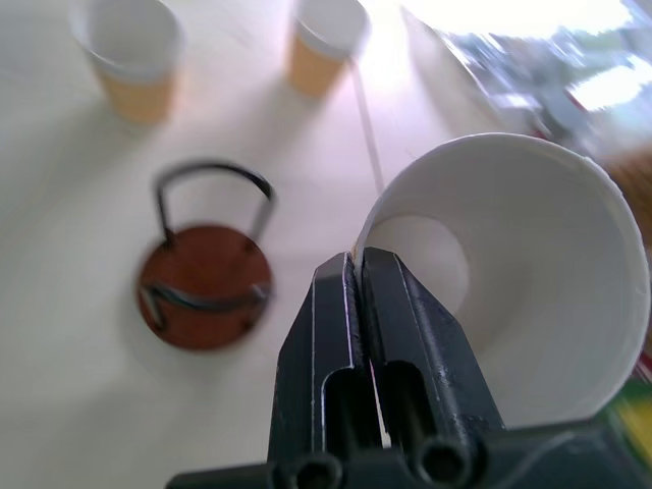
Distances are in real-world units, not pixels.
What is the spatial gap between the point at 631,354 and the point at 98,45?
35.6cm

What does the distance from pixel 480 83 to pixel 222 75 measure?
1.006ft

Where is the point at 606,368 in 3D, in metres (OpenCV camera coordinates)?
(0.067, 0.029, 0.094)

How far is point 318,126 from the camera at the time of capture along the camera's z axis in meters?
0.419

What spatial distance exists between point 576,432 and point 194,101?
15.89 inches

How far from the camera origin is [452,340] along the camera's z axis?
2.54 inches

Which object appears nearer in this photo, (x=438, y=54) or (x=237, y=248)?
(x=237, y=248)

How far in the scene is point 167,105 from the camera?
335 millimetres

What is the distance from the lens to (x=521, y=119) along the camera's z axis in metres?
0.462

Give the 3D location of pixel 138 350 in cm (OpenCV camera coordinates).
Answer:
(-13.1, 7.4, 28.2)

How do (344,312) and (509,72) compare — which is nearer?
(344,312)

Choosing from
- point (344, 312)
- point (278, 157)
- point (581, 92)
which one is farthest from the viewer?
point (581, 92)

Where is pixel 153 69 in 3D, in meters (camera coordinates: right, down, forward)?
(-0.123, -0.129, 0.287)

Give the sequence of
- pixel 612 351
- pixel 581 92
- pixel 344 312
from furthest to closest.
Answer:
1. pixel 581 92
2. pixel 612 351
3. pixel 344 312

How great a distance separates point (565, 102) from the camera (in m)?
0.474

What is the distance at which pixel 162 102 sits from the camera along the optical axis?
0.324 metres

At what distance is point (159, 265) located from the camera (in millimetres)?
299

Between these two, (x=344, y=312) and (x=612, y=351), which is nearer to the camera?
(x=344, y=312)

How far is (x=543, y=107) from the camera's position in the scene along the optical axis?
0.471m

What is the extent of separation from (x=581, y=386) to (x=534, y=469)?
0.200 feet

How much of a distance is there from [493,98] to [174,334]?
43.8 centimetres

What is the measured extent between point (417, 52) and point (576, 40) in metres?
0.221

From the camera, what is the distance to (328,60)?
364 mm
